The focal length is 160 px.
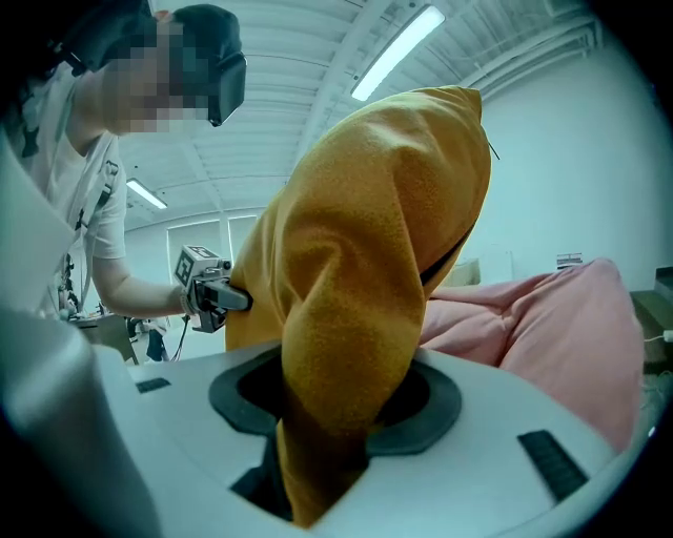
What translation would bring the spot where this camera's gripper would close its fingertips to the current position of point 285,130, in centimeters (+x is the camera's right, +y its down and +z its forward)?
(-75.2, -201.4, 180.6)

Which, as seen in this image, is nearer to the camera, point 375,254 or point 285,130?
point 375,254

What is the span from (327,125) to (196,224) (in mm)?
4067

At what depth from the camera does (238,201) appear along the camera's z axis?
3.599m

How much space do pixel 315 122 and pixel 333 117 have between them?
1.192 feet

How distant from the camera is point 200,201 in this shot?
3.039 meters

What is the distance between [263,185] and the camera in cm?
328.0

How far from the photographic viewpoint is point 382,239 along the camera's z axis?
0.273ft

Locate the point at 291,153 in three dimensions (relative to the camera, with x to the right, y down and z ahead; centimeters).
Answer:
(-79.8, -193.9, 247.5)

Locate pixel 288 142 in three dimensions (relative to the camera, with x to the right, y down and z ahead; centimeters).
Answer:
(-77.9, -195.6, 217.9)

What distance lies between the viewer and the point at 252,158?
2.320 meters

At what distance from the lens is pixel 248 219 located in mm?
4035

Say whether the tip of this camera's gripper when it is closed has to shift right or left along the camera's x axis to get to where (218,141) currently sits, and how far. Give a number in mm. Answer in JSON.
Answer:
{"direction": "left", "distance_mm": 1742}

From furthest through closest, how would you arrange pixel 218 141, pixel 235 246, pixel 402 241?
pixel 235 246 → pixel 218 141 → pixel 402 241

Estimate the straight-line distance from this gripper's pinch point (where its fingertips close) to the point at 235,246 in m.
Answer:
4.646

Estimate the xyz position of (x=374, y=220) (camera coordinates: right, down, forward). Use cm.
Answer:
(2.1, -2.2, 8.2)

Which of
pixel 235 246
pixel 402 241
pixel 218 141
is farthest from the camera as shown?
pixel 235 246

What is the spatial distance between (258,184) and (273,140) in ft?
4.558

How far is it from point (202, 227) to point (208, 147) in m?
2.568

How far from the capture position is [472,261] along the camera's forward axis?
5.246 ft

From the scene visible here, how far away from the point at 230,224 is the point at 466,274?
5.059m

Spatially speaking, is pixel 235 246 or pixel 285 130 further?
pixel 235 246

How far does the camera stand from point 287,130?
6.293ft

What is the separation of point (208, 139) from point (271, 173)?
1455 millimetres

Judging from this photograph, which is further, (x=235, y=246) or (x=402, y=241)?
(x=235, y=246)

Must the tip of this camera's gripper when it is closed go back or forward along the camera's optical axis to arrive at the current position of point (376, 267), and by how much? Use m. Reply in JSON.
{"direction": "back", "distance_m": 0.021}

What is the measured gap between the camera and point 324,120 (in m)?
1.818
